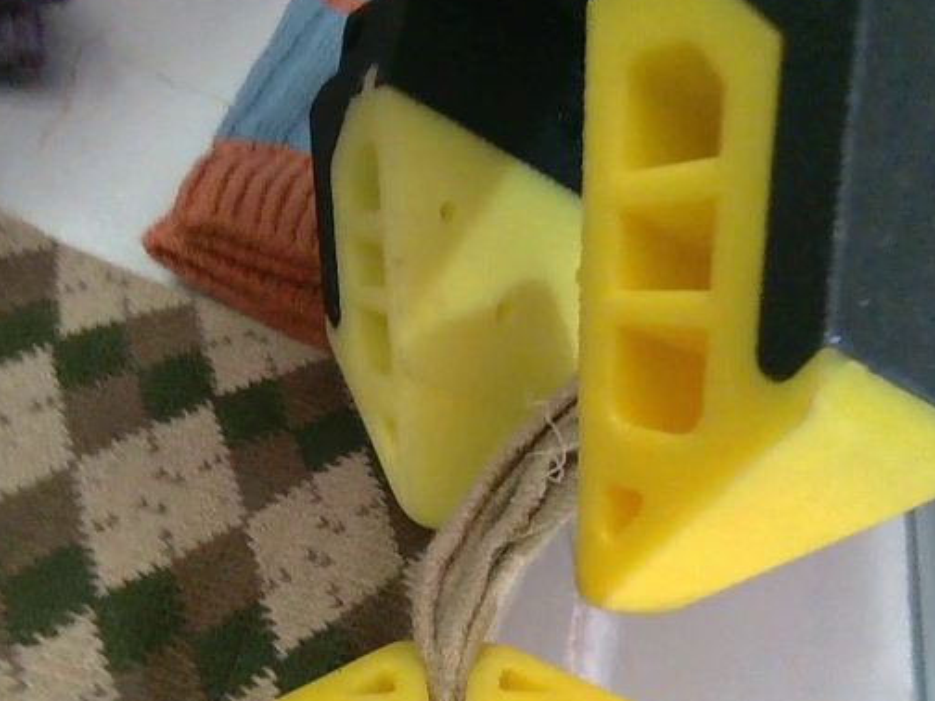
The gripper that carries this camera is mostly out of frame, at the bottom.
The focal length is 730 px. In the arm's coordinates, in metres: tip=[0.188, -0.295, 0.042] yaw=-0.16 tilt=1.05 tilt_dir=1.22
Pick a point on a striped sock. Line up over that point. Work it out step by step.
Striped sock: pixel (243, 251)
Going straight down, the gripper lands at: (450, 687)
Offset right in the picture ≈ -0.036 m
Offset up in the picture ≈ 0.082 m
Picture right, in the arm's axes = (cos(yaw), sin(yaw)) = (cos(-0.16), sin(-0.16)) = (0.987, -0.159)
Picture up, in the arm's axes = (-sin(yaw), cos(yaw)) = (0.159, 0.987)
Move = offset right × picture right + offset up × picture up = -0.036 × (0.987, -0.159) + 0.082 × (0.159, 0.987) = (-0.022, 0.087) m
New position = tip + move = (0.188, -0.295) + (-0.022, 0.087) = (0.166, -0.208) m
Distance to move = √((-0.022)² + 0.087²) = 0.090 m
Lined up before moving (within 0.02 m)? 0.090 ≥ 0.02, so no
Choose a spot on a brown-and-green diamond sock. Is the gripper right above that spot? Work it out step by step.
Brown-and-green diamond sock: pixel (51, 475)
Going straight down, the gripper lands at: (450, 687)
Offset right in the picture ≈ -0.059 m
Offset up in the picture ≈ 0.034 m
Picture right, in the arm's axes = (cos(yaw), sin(yaw)) = (cos(-0.16), sin(-0.16)) = (0.987, -0.159)
Picture up, in the arm's axes = (-sin(yaw), cos(yaw)) = (0.159, 0.987)
Move = offset right × picture right + offset up × picture up = -0.059 × (0.987, -0.159) + 0.034 × (0.159, 0.987) = (-0.053, 0.043) m
New position = tip + move = (0.188, -0.295) + (-0.053, 0.043) = (0.135, -0.252) m
Distance to move = √((-0.053)² + 0.043²) = 0.068 m
Lined up (within 0.02 m)? 0.068 ≥ 0.02, so no
